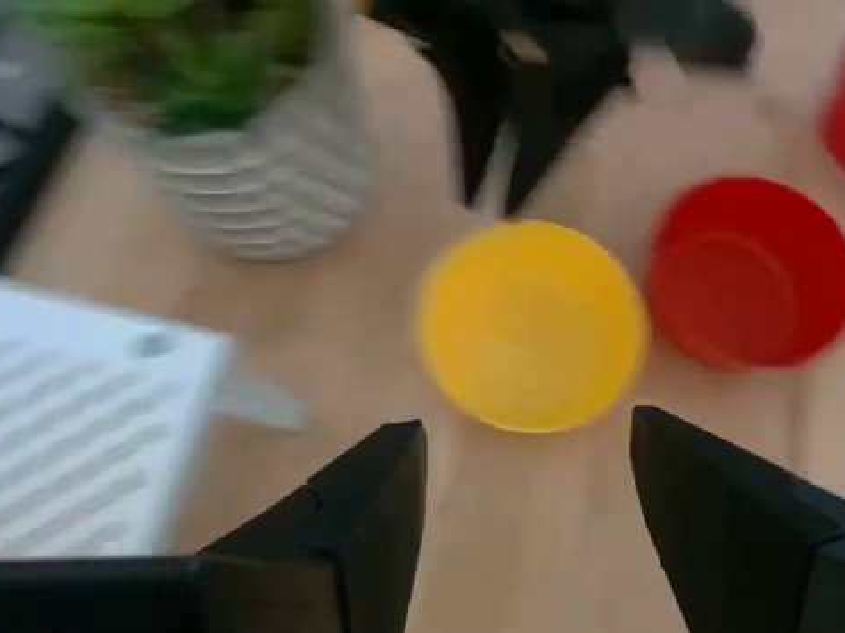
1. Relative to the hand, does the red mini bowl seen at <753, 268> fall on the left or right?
right
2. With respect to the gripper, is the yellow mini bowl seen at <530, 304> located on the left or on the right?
right
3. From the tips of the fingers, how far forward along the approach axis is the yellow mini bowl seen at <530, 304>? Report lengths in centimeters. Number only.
20.3
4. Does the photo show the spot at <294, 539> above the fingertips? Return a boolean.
false
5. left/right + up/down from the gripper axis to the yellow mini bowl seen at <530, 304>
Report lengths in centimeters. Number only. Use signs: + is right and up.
(2.2, -4.0)
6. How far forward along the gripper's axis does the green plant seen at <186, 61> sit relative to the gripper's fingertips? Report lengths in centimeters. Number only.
16.8
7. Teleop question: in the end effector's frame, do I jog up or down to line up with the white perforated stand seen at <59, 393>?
down
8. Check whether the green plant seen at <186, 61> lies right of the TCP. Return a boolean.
false
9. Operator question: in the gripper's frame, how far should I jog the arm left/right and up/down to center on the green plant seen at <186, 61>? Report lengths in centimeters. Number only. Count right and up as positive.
(-13.0, 7.8)
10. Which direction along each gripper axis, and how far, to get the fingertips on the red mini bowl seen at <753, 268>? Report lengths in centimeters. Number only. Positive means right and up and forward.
(16.9, -3.5, 26.1)
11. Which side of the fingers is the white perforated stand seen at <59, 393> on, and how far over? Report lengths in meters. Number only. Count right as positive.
-0.151
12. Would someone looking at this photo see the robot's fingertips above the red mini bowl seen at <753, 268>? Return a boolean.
false
